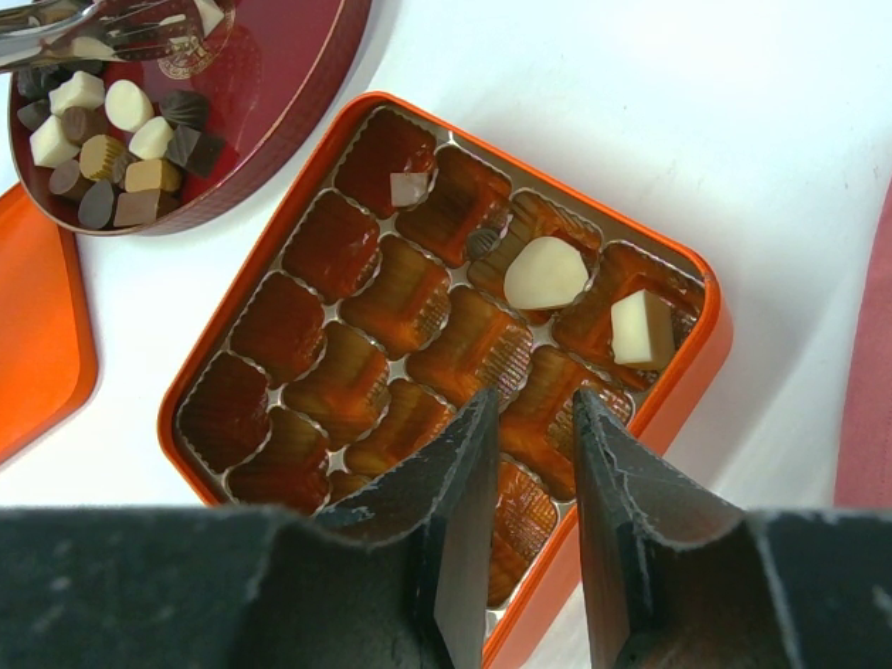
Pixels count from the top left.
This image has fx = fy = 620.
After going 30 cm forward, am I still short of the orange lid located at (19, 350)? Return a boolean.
False
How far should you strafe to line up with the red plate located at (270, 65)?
Left: 16.1 cm
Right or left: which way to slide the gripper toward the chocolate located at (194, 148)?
Left
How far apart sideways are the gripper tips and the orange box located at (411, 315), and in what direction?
Left: 5.7 cm
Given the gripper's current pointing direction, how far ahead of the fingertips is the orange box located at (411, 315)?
Around 10.0 cm
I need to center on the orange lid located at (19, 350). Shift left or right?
Left
